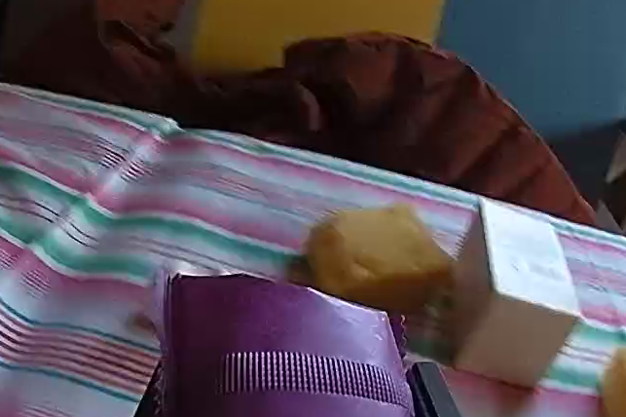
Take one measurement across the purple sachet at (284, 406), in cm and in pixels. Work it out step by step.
Physical span ≈ 4.4 cm
Opposite edges: (159, 399), (412, 415)
Span in the image = sqrt((412 - 159)^2 + (415 - 399)^2) = 254 px
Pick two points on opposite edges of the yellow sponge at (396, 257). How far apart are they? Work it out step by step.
Physical span ≈ 8.1 cm
Opposite edges: (309, 236), (451, 271)
Span in the image = sqrt((451 - 309)^2 + (271 - 236)^2) = 146 px
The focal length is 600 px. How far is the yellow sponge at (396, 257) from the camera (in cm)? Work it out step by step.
Distance = focal length * physical span / span in the image = 600 * 8.1 / 146 = 33.3 cm
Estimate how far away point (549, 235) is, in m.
0.334
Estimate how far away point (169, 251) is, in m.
0.324
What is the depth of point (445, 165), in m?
0.603
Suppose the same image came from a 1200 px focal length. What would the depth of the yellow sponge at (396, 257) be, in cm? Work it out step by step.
Distance = focal length * physical span / span in the image = 1200 * 8.1 / 146 = 66.6 cm
